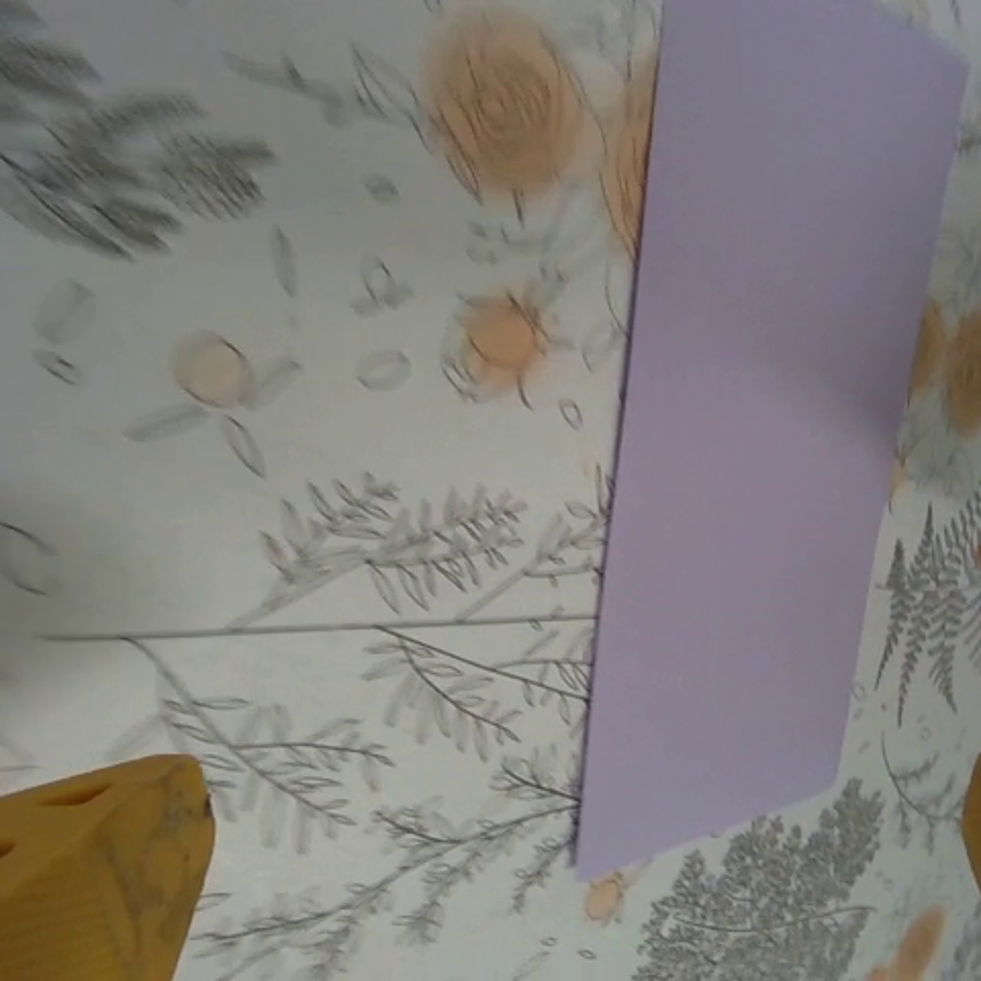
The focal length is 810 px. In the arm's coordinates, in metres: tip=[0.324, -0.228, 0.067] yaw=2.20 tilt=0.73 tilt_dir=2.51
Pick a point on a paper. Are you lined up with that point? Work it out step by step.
Paper: pixel (808, 117)
Where the gripper would land if lowered straight down: (366, 640)
Gap right in the picture ≈ 0.114 m
Gap up in the picture ≈ 0.094 m
Picture right, in the arm's axes = (cos(yaw), sin(yaw)) = (cos(2.20), sin(2.20)) = (-0.589, 0.808)
Picture up, in the arm's axes = (-sin(yaw), cos(yaw)) = (-0.808, -0.589)
Move = gap right · picture right + gap up · picture up = 0.114 · (-0.589, 0.808) + 0.094 · (-0.808, -0.589) = (-0.143, 0.037) m
New position = tip + move = (0.324, -0.228) + (-0.143, 0.037) = (0.181, -0.191) m
Distance to move = √((-0.143)² + 0.037²) = 0.148 m
Lined up (within 0.02 m)? 0.148 ≥ 0.02, so no
